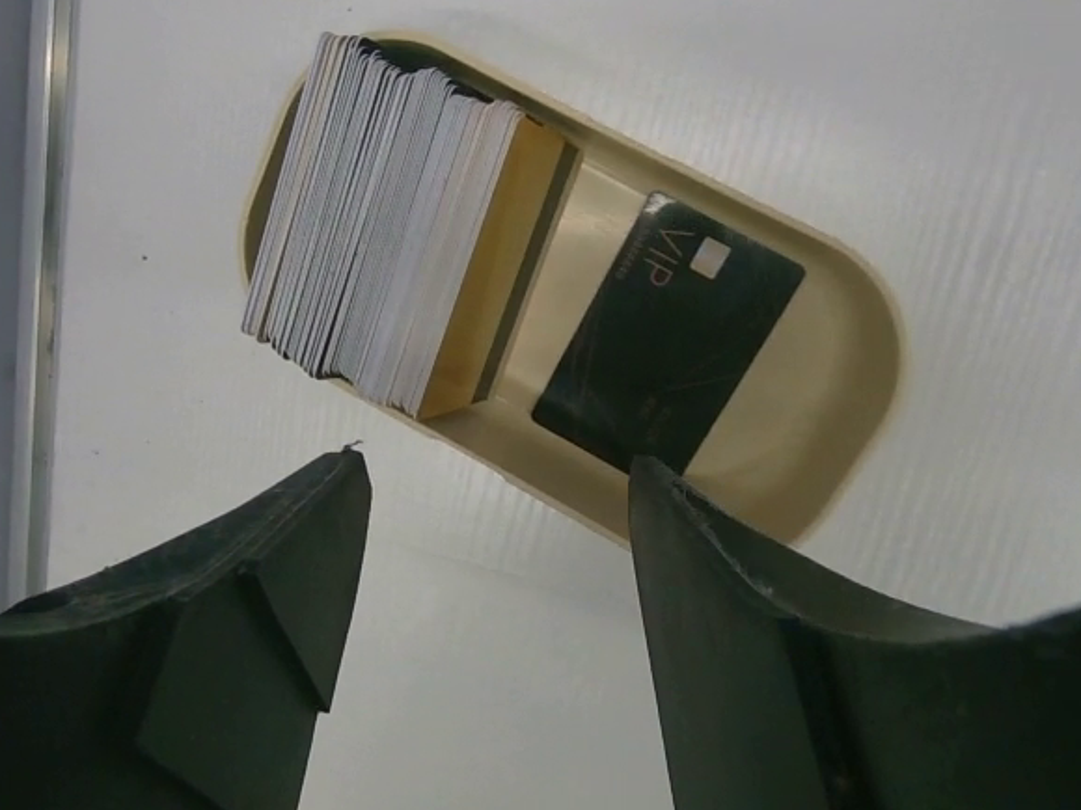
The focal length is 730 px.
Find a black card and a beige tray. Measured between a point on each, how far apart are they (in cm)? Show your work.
Black card: pixel (668, 351), depth ≈ 23.6 cm
Beige tray: pixel (845, 436), depth ≈ 22.8 cm
Offset across the image ≈ 6.1 cm
Depth offset = 23.6 - 22.8 = 0.8 cm
Distance = √(offset across the image² + depth offset²) = √(6.1² + 0.8²) = 6.2 cm
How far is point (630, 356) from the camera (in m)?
0.239
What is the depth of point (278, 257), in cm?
20.2
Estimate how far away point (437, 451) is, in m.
0.268
